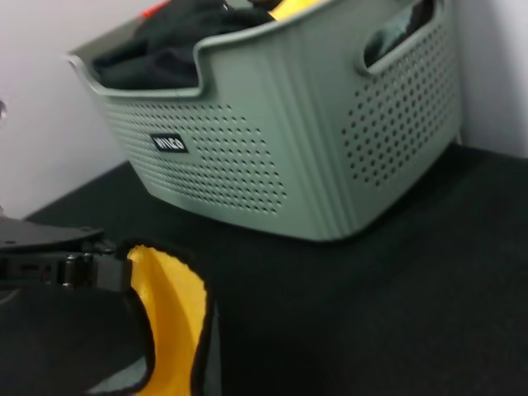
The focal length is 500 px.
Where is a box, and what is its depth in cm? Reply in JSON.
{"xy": [280, 124], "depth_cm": 37.7}
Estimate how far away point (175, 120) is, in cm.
44.8
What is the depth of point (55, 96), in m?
0.681
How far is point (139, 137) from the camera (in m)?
0.517
